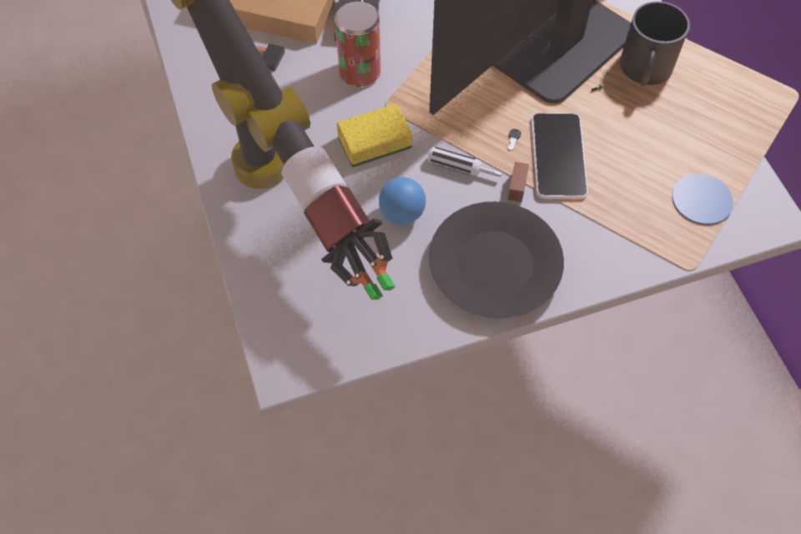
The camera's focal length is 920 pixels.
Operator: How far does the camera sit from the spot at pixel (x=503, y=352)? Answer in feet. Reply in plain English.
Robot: The spot at pixel (x=503, y=352) sits about 6.8ft away.
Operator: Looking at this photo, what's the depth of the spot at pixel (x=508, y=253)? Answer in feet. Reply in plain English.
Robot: I'd estimate 4.2ft.
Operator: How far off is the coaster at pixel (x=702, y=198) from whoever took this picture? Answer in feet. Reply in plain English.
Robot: Its depth is about 4.4ft.
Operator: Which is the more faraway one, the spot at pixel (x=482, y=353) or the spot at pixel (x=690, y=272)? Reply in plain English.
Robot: The spot at pixel (x=482, y=353) is the farther one.
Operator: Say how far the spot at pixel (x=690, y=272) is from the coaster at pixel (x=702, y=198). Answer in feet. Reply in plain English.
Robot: Approximately 0.4ft.
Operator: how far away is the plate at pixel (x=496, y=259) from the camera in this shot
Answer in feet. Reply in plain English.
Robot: Roughly 4.2ft from the viewpoint.
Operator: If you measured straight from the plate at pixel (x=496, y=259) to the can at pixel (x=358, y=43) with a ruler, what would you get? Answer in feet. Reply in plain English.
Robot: I get 1.2ft.
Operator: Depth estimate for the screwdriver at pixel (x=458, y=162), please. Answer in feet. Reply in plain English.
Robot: Depth: 4.4ft.
